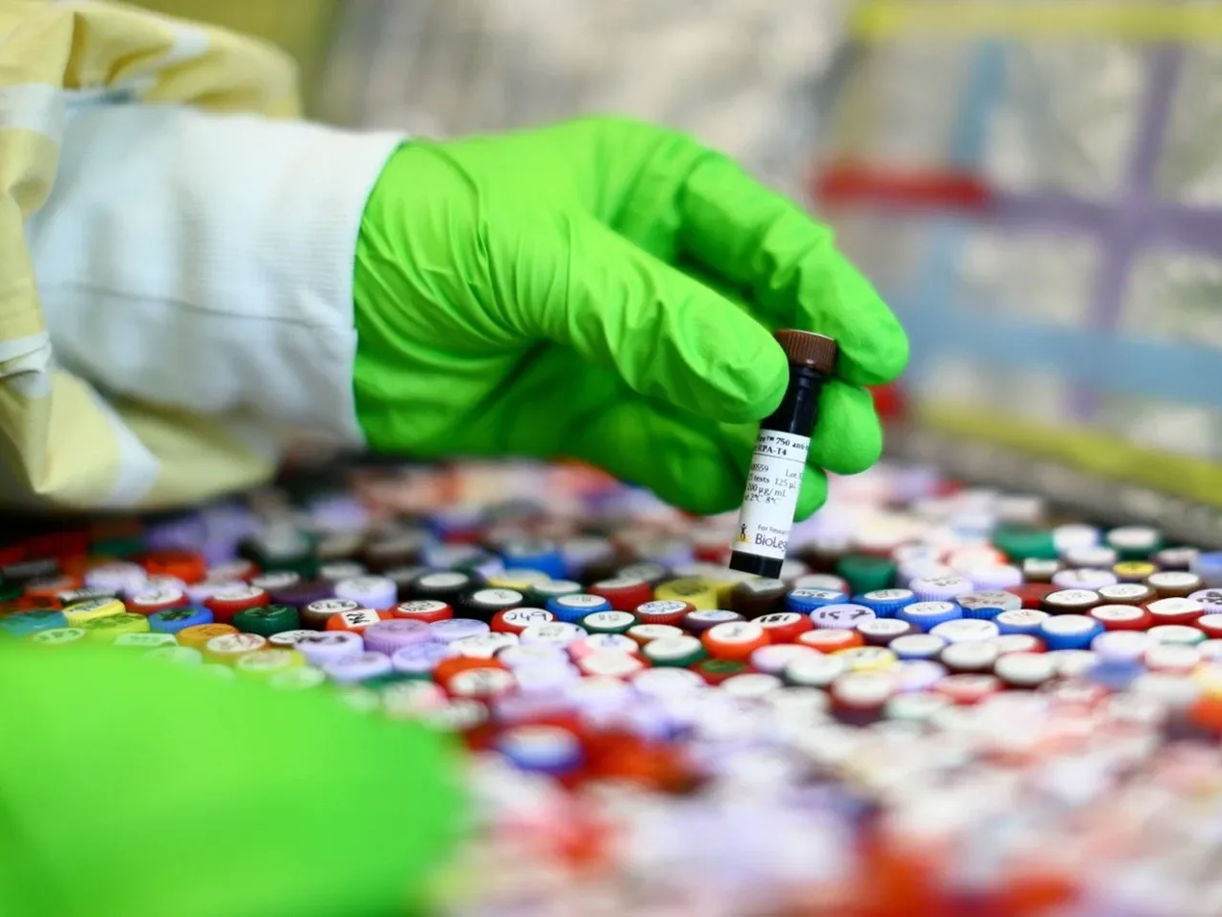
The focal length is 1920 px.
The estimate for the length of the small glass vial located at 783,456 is 0.045m.
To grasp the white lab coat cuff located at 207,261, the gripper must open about 0.068m.
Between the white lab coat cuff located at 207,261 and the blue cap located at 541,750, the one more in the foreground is the blue cap.
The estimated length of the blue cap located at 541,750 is 0.013m.
